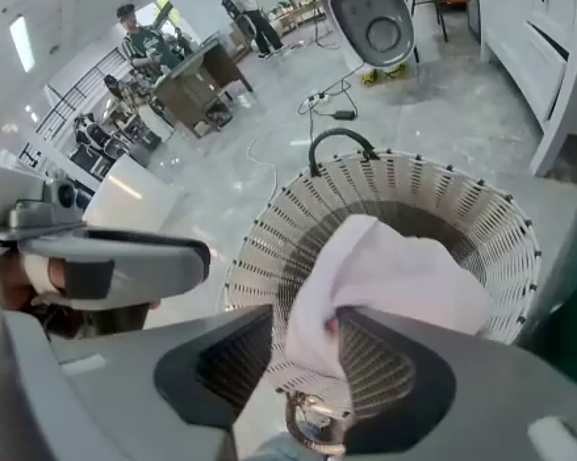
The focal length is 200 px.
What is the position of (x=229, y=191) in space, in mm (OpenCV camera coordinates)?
(-385, -250, 1251)

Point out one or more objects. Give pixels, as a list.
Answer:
- cloth (396, 272)

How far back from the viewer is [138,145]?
3582 mm

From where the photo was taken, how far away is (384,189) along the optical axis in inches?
13.66

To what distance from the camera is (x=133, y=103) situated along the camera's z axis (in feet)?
8.79

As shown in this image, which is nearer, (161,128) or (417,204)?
(417,204)

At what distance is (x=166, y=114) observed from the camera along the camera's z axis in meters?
3.33

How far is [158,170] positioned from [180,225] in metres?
1.79

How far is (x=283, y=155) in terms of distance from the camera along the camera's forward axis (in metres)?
1.10

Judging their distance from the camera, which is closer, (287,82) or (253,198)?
(253,198)

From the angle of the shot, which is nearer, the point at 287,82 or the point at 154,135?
the point at 287,82

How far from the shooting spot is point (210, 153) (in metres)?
1.74

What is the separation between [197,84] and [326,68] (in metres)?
1.37

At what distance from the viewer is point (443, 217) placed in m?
0.30

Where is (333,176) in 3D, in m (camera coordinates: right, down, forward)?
(0.083, -0.100, 0.354)

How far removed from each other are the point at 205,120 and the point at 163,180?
900 mm

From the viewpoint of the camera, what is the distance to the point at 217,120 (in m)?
1.93

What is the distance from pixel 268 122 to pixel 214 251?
1032 mm
